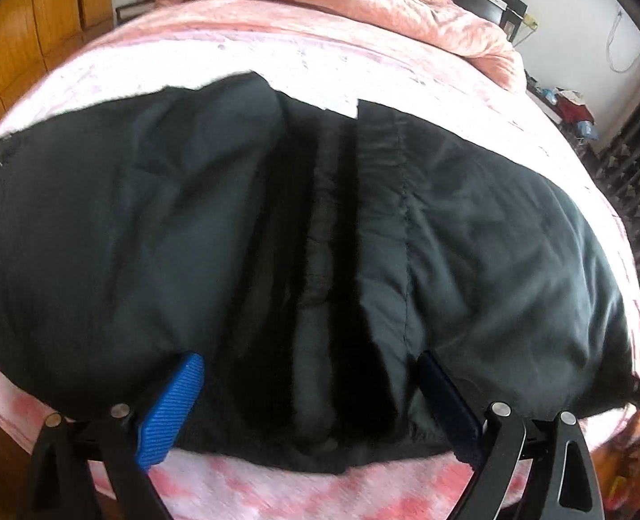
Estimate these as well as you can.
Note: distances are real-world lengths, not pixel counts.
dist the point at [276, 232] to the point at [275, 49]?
35.4 cm
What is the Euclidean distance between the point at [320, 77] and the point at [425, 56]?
45.1 cm
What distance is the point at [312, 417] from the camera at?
8.9 cm
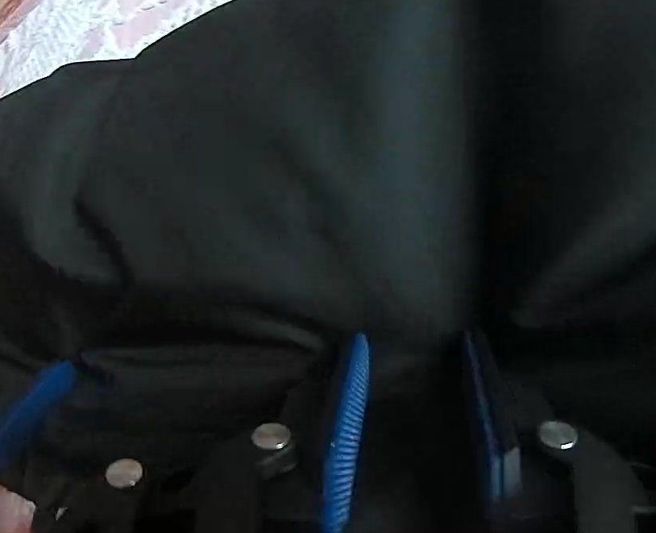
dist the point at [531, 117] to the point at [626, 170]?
2.6 cm
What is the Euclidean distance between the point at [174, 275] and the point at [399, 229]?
6.2 cm
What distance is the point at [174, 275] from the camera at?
13.1 cm
